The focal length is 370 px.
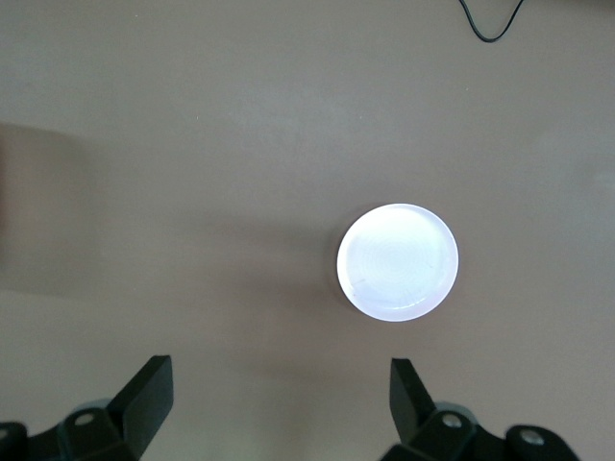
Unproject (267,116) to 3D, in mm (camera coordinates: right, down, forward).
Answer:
(-63, -171, 549)

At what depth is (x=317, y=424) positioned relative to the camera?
62.8 cm

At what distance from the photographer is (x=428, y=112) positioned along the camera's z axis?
549mm

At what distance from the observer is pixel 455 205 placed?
22.49 inches

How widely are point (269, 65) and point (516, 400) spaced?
2.206ft

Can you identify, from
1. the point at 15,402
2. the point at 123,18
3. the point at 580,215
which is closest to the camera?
the point at 123,18

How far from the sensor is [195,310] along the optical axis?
23.49 inches

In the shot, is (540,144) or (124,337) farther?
(124,337)

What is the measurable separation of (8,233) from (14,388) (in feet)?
0.855

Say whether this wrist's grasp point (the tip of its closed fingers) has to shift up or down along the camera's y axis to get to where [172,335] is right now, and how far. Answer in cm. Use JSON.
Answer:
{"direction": "down", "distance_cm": 10.9}

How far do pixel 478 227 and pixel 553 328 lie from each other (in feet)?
0.710

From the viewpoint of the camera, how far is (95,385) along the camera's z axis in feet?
2.013

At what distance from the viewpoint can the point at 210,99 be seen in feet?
1.789

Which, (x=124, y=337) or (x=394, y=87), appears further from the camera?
(x=124, y=337)

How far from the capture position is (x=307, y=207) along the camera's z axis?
1.877 ft

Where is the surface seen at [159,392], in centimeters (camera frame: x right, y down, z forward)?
(-5.6, 5.9, 13.6)

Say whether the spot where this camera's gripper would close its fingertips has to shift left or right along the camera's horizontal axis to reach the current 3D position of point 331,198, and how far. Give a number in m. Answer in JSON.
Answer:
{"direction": "right", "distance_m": 0.043}

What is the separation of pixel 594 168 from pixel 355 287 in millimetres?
408

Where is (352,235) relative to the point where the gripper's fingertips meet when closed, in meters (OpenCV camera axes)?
(0.075, -0.054, 0.407)

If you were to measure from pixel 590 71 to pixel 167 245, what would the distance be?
0.684 m

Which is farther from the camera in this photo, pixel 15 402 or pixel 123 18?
pixel 15 402

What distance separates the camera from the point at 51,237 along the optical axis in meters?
0.577

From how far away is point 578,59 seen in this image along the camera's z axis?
53.7 cm

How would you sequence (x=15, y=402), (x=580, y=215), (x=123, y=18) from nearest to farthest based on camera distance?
1. (x=123, y=18)
2. (x=580, y=215)
3. (x=15, y=402)

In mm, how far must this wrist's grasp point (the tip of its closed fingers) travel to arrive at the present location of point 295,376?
486

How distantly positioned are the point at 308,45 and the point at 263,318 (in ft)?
1.377

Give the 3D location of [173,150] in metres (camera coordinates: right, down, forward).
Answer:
(-0.205, -0.123, 0.557)
